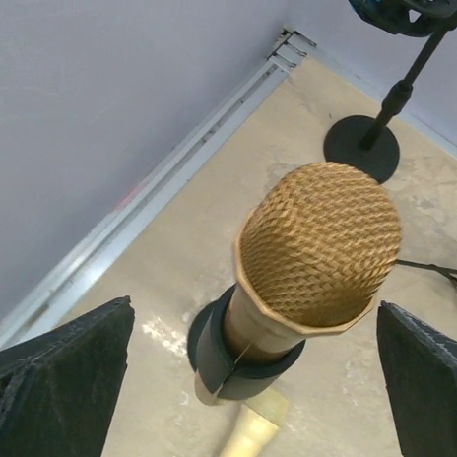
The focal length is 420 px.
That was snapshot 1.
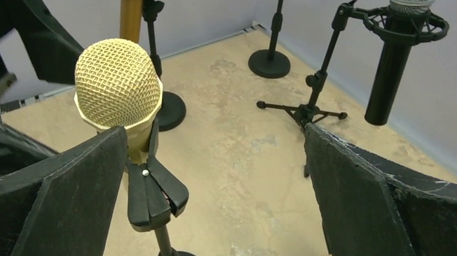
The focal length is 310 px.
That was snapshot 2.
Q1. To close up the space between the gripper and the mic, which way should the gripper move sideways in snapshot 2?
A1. Left.

